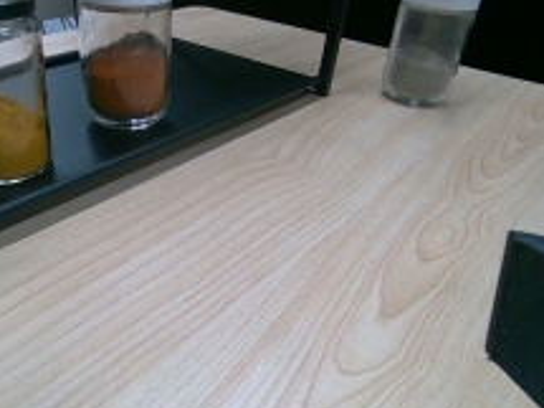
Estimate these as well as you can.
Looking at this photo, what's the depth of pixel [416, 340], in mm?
about 263 mm
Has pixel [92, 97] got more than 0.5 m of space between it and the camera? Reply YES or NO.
NO
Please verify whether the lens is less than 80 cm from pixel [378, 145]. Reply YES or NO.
YES
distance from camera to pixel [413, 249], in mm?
about 329 mm
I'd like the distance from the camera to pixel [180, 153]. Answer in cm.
about 39.5 cm
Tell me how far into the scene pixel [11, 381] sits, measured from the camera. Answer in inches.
about 7.9 in
